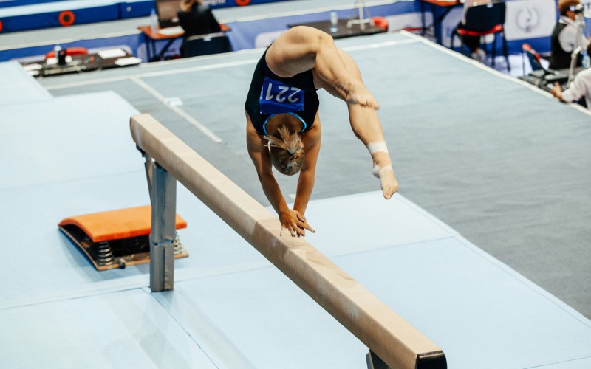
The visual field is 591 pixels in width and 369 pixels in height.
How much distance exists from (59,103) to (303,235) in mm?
9069

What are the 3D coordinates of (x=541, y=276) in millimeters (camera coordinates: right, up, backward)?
(1360, -509, -9148)

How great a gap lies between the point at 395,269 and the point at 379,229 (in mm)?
1019

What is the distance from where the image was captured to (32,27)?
22.5m

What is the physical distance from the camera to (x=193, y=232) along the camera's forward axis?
395 inches

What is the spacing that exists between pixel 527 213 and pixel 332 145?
286 cm

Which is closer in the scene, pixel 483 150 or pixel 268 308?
pixel 268 308

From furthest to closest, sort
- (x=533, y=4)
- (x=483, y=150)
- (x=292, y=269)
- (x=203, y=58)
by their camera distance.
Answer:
(x=533, y=4)
(x=203, y=58)
(x=483, y=150)
(x=292, y=269)

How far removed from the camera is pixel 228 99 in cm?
1562

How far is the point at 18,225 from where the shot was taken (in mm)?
10133

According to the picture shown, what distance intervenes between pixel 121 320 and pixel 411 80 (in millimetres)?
8743

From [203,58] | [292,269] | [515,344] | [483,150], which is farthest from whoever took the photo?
[203,58]

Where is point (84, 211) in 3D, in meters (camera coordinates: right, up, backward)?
(-1.32, -0.17, -10.37)

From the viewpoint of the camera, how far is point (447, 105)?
49.1 feet

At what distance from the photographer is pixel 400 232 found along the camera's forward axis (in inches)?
389

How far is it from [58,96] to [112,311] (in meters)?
8.10

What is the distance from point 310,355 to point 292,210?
126 cm

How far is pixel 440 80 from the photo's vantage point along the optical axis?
16.3 meters

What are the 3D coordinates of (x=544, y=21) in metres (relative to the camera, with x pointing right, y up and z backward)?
(3.61, 2.37, -23.92)

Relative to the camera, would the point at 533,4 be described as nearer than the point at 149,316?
No

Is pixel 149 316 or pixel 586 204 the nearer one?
pixel 149 316

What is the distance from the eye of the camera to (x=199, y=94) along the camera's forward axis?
16078 mm

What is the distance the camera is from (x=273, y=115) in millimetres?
5977
